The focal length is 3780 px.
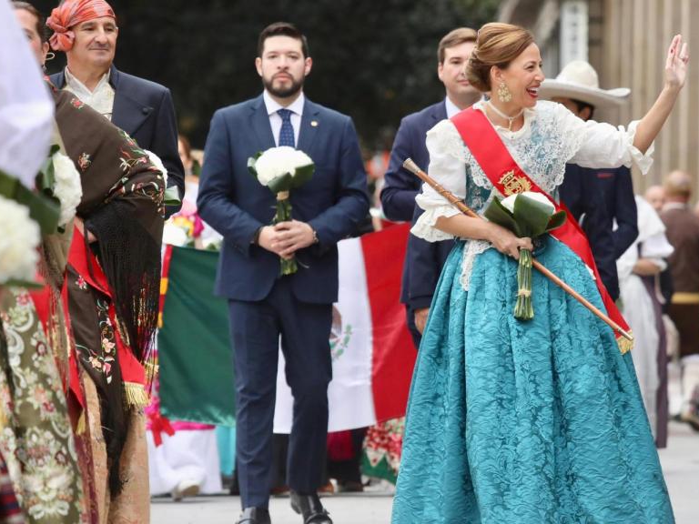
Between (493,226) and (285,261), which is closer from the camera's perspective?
(493,226)

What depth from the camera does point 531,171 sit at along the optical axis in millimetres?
14317

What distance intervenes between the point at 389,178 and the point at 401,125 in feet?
0.93

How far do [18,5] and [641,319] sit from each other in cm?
1256

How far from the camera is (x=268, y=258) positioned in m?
17.2

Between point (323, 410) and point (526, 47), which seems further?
point (323, 410)

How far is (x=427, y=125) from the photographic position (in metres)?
18.0

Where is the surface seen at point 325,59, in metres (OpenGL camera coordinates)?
(-0.42, 3.55, -66.25)

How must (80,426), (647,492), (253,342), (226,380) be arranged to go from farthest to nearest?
(226,380) > (253,342) > (647,492) > (80,426)

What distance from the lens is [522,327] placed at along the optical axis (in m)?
13.9

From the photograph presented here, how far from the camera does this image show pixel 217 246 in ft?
73.0

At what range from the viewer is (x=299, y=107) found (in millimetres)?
18017

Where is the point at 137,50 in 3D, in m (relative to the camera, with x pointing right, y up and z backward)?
(-3.60, 3.60, -64.33)

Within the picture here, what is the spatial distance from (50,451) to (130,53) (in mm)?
54105

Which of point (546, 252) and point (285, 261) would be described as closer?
point (546, 252)

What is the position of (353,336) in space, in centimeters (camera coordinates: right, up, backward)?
(2, -40, -2052)

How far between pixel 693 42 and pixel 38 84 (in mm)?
40788

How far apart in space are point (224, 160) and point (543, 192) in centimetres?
365

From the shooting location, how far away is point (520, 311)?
13.8 m

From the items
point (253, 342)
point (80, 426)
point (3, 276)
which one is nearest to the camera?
point (3, 276)

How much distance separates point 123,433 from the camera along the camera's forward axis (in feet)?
42.3

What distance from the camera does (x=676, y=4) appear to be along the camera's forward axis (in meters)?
53.9

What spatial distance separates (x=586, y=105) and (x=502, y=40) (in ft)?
16.3
